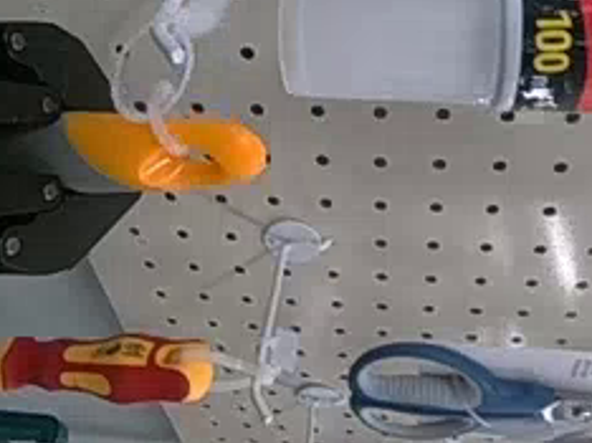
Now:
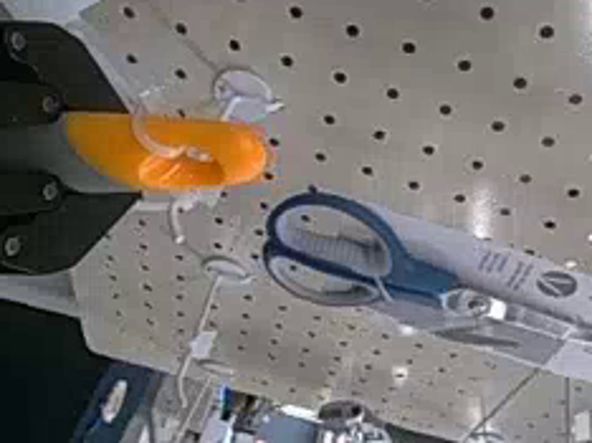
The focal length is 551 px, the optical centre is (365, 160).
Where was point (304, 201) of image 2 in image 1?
[382, 353]
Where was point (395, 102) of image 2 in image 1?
[440, 214]
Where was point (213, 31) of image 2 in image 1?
[250, 193]
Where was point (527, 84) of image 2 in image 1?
[568, 167]
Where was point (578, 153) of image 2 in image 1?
out of view
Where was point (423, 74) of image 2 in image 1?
[461, 183]
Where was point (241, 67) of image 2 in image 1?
[284, 217]
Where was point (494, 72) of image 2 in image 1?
[531, 164]
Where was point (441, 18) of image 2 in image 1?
[463, 131]
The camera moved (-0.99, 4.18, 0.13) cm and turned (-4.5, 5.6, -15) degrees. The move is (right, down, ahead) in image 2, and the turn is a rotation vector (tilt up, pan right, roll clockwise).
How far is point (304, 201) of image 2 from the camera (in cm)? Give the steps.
Match in image 1: (382, 353)
Lens distortion: small
Without the rotation = (382, 353) rotated by (4.5, -5.6, 15) degrees = (285, 298)
Parallax in y = 298 - 201 = 97 px
Pixels from centre = 298 - 160 = 138 px
Depth = (focal length * move down - pixels from centre * move ahead) / parallax = (551 * 4.18 - 138 * 0.13) / 97 = (2303.18 - 17.94) / 97 = 2285.24 / 97 = 23.6 cm
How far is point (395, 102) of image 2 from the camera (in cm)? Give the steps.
Match in image 1: (440, 214)
Lens distortion: small
Without the rotation = (440, 214) rotated by (4.5, -5.6, 15) degrees = (375, 181)
Parallax in y = 181 - 102 = 79 px
Pixels from centre = 181 - 160 = 21 px
Depth = (focal length * move down - pixels from centre * move ahead) / parallax = (551 * 4.18 - 21 * 0.13) / 79 = (2303.18 - 2.73) / 79 = 2300.45 / 79 = 29.1 cm
